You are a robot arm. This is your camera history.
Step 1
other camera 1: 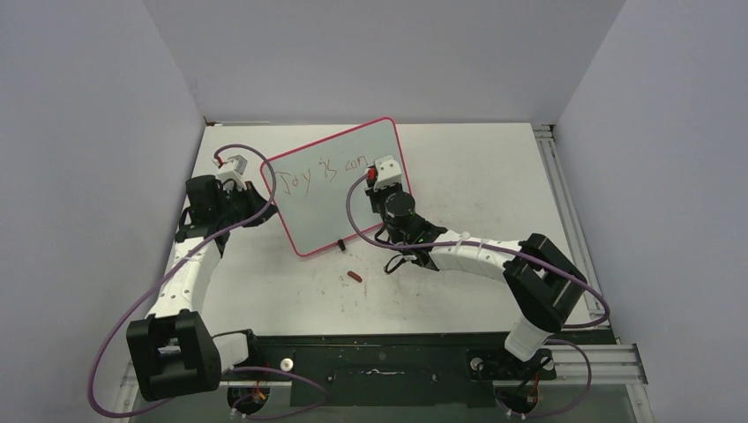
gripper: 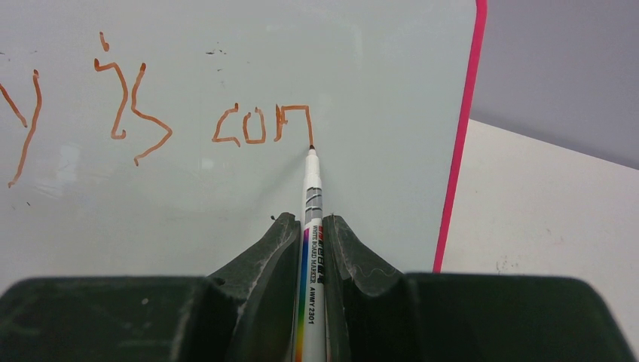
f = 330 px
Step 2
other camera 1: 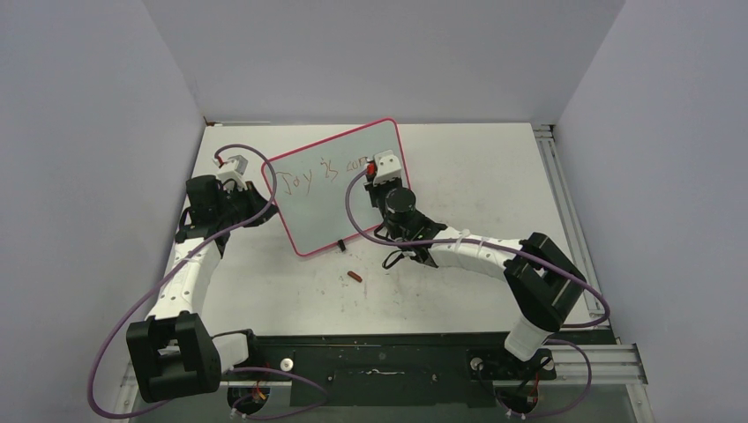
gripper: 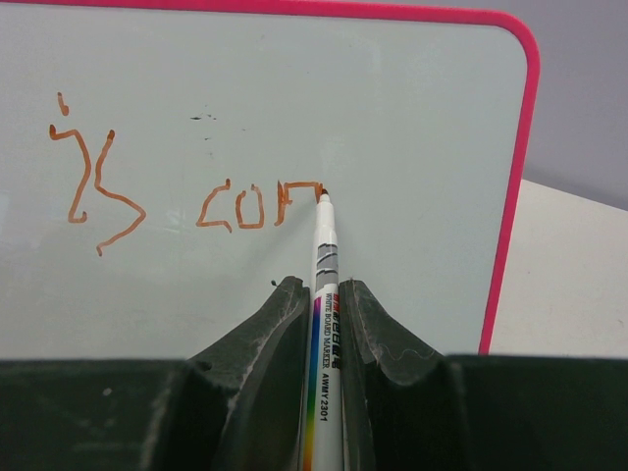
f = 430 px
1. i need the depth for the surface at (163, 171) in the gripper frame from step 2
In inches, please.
7.6 inches.
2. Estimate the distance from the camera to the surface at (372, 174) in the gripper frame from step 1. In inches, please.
8.4 inches.
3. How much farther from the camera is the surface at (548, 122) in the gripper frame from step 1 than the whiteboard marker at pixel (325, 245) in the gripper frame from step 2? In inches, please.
13.5 inches.
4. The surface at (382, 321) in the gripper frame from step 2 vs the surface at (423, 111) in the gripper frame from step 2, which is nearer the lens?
The surface at (382, 321) in the gripper frame from step 2.
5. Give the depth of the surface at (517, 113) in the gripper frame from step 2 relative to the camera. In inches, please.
7.7 inches.
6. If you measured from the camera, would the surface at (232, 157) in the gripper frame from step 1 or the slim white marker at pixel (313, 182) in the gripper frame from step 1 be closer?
The slim white marker at pixel (313, 182) in the gripper frame from step 1.
